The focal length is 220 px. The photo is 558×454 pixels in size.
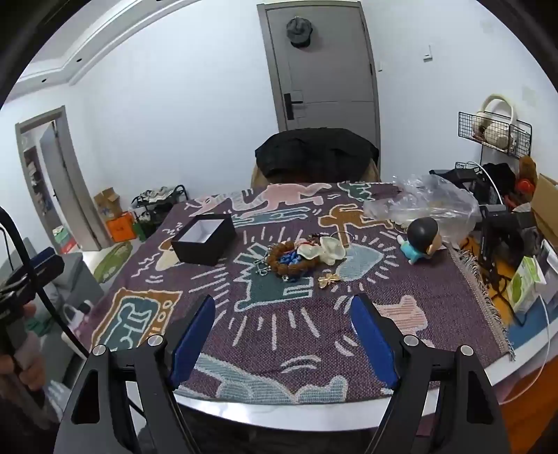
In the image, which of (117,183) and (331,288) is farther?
(117,183)

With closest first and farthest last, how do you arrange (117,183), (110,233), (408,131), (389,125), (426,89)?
(426,89) < (408,131) < (389,125) < (117,183) < (110,233)

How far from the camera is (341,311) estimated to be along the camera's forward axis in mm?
293

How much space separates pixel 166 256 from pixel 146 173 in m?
1.96

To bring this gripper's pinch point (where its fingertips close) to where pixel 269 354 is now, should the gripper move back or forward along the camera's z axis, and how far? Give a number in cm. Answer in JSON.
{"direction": "forward", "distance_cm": 12.8}

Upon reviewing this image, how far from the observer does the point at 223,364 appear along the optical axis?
0.815ft

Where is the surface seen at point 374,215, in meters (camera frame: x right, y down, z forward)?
(0.202, -0.054, 0.438)

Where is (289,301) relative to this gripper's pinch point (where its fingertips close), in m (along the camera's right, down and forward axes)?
(0.010, 0.056, 0.191)

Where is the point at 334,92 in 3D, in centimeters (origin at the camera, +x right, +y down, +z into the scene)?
(42.6, -121.5, 142.6)

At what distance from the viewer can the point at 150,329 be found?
0.30 m

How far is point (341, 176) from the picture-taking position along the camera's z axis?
755 mm

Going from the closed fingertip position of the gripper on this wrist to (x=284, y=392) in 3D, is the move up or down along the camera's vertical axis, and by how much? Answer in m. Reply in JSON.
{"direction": "down", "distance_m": 0.144}

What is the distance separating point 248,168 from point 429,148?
149.3 cm

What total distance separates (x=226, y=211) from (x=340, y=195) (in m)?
0.35

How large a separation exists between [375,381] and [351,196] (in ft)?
1.61

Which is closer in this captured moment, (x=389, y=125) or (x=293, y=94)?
(x=389, y=125)

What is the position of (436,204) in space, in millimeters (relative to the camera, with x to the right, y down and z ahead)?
(330, -78, 372)

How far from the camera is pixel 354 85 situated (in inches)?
54.03

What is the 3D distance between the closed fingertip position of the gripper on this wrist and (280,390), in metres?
0.17

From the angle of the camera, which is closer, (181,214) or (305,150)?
(181,214)

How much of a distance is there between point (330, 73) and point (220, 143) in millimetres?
1135

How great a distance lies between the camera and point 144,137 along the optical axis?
165.0 centimetres

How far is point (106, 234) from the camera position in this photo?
7.057 ft

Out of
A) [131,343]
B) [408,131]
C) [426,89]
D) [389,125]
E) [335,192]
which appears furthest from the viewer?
[389,125]

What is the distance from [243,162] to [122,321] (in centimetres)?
175.2

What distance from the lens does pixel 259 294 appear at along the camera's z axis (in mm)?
348

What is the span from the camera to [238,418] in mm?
186
